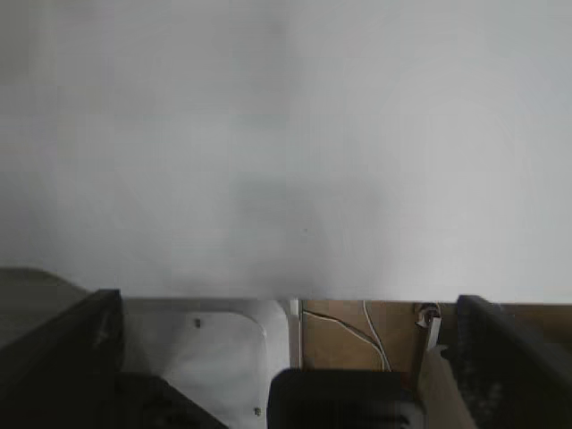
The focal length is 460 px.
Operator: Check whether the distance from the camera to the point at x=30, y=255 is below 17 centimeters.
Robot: No.
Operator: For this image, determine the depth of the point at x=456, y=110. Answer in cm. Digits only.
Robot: 27.8
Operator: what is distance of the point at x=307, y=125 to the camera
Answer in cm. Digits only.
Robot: 27.5
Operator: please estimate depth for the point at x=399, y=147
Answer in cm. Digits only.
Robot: 28.6
